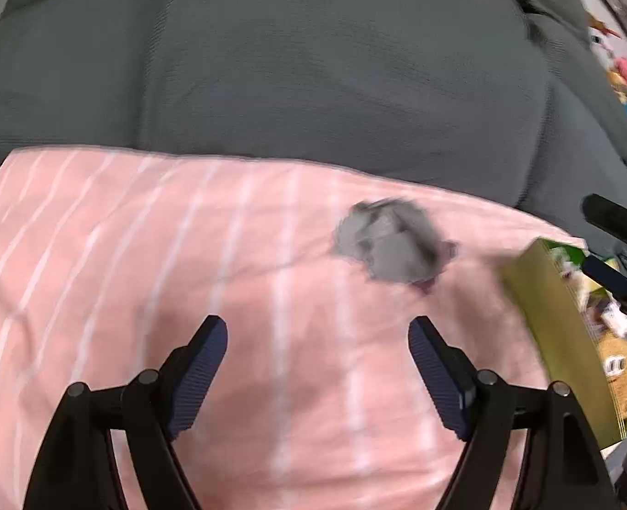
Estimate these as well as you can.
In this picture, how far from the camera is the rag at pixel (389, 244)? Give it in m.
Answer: 0.306 metres.
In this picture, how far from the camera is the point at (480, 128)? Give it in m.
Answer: 0.343 metres.
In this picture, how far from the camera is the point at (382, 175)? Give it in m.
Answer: 0.387 metres.
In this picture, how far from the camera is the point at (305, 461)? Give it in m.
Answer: 0.159 metres.
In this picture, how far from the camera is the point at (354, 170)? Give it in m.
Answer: 0.383 metres.
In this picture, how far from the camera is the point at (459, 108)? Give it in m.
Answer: 0.323 metres.
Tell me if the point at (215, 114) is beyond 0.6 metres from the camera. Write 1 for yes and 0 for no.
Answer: 0
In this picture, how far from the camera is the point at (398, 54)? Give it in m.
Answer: 0.283 metres.
